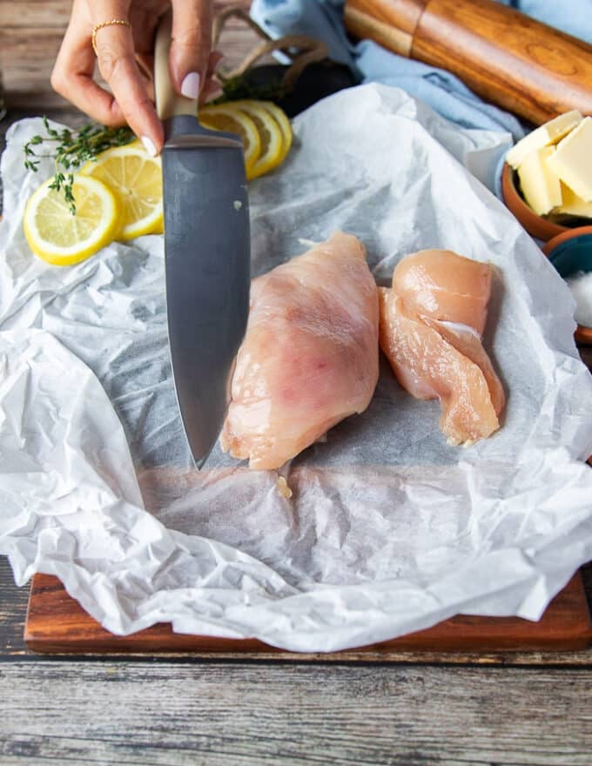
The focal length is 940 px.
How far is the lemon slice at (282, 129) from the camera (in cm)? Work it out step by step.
Opposite edges: (261, 102), (283, 161)
Physical size across the line of sight: about 4.0 cm
Apparent size = sqrt((283 - 261)^2 + (161 - 102)^2) = 63 px
Distance = focal length * physical size / apparent size = 940 * 4.0 / 63 = 59.7 cm
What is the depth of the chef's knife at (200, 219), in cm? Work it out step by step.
Opposite edges: (169, 22), (191, 456)
Physical size across the line of sight: about 23.0 cm
Apparent size = sqrt((191 - 169)^2 + (456 - 22)^2) = 435 px
Distance = focal length * physical size / apparent size = 940 * 23.0 / 435 = 49.7 cm
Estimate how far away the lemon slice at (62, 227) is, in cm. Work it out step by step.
Opposite edges: (23, 219), (120, 219)
Physical size across the line of sight: about 5.7 cm
Apparent size = 120 - 23 = 97 px
Distance = focal length * physical size / apparent size = 940 * 5.7 / 97 = 55.2 cm
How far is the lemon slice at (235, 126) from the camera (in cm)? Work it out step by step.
Opposite edges: (203, 108), (253, 165)
Physical size across the line of sight: about 4.8 cm
Apparent size = sqrt((253 - 203)^2 + (165 - 108)^2) = 76 px
Distance = focal length * physical size / apparent size = 940 * 4.8 / 76 = 59.4 cm
